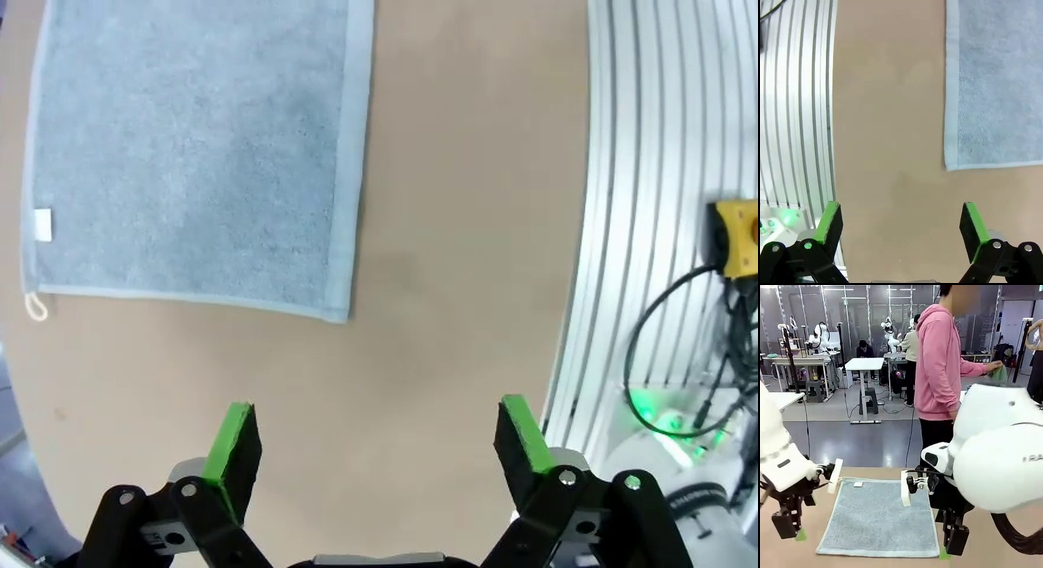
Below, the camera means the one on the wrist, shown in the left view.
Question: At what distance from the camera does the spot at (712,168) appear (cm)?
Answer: 36.2

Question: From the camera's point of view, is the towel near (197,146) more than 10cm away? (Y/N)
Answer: Y.

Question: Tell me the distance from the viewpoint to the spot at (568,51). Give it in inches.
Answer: 9.5

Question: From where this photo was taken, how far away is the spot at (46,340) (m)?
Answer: 0.364

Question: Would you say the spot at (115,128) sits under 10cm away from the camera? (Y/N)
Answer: N.

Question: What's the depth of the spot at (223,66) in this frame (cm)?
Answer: 27.3

